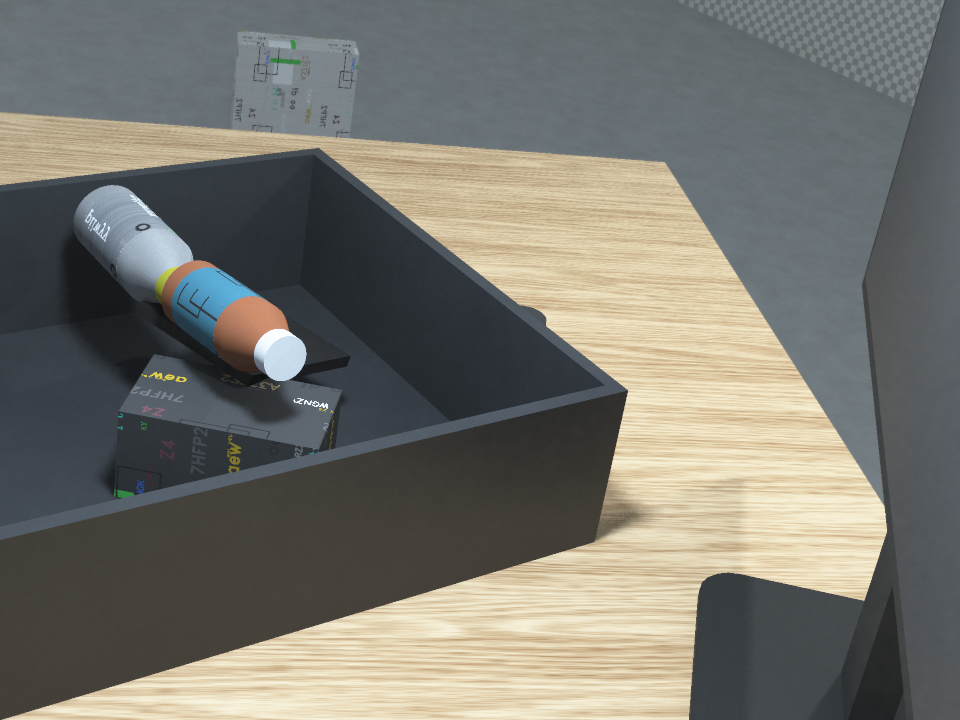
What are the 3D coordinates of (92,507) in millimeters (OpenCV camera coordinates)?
(-203, 77, 871)

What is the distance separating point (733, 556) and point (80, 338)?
510 mm

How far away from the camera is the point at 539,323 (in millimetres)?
1128

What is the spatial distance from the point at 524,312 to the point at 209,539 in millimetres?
313

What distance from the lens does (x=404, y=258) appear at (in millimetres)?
1239

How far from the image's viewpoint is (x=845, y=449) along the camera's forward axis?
1.282 meters

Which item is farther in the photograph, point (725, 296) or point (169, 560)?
point (725, 296)

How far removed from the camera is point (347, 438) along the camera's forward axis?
118.5 cm

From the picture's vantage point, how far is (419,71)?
439.6cm

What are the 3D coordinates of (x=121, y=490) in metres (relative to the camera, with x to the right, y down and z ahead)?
(-0.232, 0.085, 1.078)

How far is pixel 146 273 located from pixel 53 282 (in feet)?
0.489

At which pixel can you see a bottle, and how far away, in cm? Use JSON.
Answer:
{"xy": [232, 321], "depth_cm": 104.2}

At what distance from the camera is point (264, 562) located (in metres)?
0.952

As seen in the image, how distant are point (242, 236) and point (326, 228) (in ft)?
0.219

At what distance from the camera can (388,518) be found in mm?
994

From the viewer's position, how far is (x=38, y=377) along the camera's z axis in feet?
3.919

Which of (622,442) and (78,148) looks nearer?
(622,442)

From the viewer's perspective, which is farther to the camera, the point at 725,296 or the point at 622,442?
the point at 725,296
